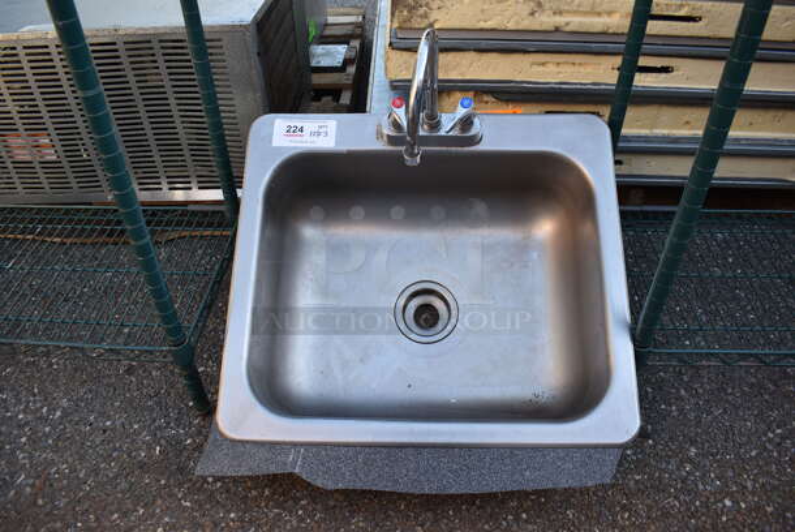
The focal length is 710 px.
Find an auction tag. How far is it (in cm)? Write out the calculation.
Location: (304, 132)
Edges: (274, 132), (335, 133)
Apparent size = sqrt((335 - 274)^2 + (133 - 132)^2) = 61 px
Actual size: about 9.8 cm
Distance = focal length * actual size / apparent size = 710 * 9.8 / 61 = 114.1 cm
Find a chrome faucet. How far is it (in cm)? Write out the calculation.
Location: (422, 95)
Edges: (412, 164), (433, 29)
Apparent size = sqrt((433 - 412)^2 + (164 - 29)^2) = 137 px
Actual size: about 18.7 cm
Distance = focal length * actual size / apparent size = 710 * 18.7 / 137 = 96.9 cm
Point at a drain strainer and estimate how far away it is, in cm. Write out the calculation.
Location: (426, 312)
Edges: (395, 304), (458, 320)
Apparent size = sqrt((458 - 395)^2 + (320 - 304)^2) = 65 px
Actual size: about 10.5 cm
Distance = focal length * actual size / apparent size = 710 * 10.5 / 65 = 114.7 cm
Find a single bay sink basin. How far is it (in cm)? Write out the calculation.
Location: (429, 291)
Edges: (233, 291), (624, 291)
Apparent size = 624 - 233 = 391 px
Actual size: about 61.8 cm
Distance = focal length * actual size / apparent size = 710 * 61.8 / 391 = 112.2 cm
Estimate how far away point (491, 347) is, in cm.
112.7
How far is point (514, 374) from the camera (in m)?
1.105
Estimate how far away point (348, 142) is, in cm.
112.6
